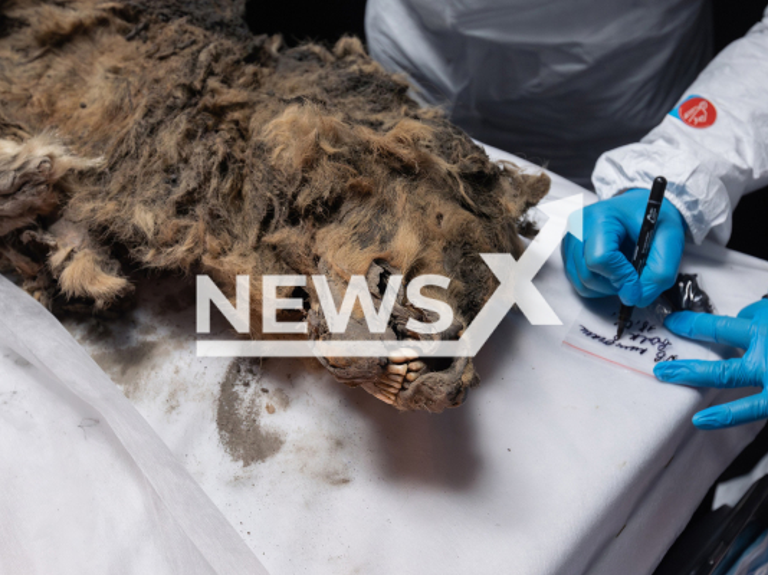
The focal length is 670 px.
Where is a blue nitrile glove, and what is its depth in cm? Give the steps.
Position in the image: (619, 246)
Endpoints: (565, 272), (685, 226)
Size in pixels = √((685 - 565)² + (272 - 226)²) = 129 px
Real size ≈ 9.6 cm
Distance from the camera = focal length · real size / size in pixels = 670 · 9.6 / 129 = 49.9 cm
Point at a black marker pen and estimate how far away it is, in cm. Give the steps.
Position in the image: (645, 243)
Endpoints: (619, 338), (660, 176)
Size in pixels = √((660 - 619)² + (338 - 176)²) = 167 px
Real size ≈ 12.4 cm
Distance from the camera = focal length · real size / size in pixels = 670 · 12.4 / 167 = 49.7 cm
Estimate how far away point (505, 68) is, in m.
0.700
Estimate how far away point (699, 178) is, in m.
0.531
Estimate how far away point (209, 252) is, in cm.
43.3
